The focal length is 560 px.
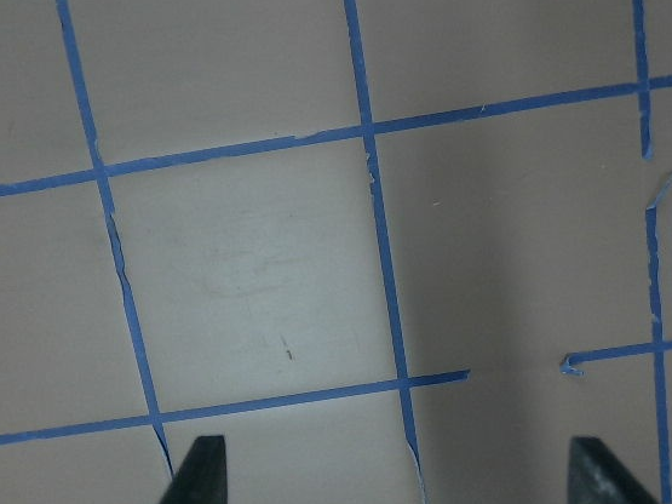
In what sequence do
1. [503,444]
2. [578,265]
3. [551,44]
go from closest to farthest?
[551,44], [578,265], [503,444]

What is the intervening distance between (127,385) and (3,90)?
0.937 ft

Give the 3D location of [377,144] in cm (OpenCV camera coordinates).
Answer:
(3.6, -9.4, 49.2)

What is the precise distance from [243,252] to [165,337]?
11.0cm

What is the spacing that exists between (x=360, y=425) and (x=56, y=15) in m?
0.454

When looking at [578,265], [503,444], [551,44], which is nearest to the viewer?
[551,44]

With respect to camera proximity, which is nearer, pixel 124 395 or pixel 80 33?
pixel 80 33

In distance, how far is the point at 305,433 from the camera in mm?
542

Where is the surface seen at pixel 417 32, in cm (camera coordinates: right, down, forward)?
(6.9, -18.7, 47.4)

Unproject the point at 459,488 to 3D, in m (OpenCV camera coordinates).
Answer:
(0.121, 0.232, 0.549)

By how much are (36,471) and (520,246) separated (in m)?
0.511

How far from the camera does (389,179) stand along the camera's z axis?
49.7cm

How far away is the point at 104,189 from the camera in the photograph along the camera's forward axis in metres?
0.505

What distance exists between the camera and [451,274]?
511 millimetres

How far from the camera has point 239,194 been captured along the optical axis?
19.78 inches

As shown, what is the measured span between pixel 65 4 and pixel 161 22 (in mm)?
82

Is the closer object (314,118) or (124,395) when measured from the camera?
(314,118)

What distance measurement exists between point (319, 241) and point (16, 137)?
280mm

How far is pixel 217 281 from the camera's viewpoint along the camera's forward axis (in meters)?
0.517

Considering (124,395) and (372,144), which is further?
(124,395)

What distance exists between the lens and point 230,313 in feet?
1.714

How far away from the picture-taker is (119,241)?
0.513 meters

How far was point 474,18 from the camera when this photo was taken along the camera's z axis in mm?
471
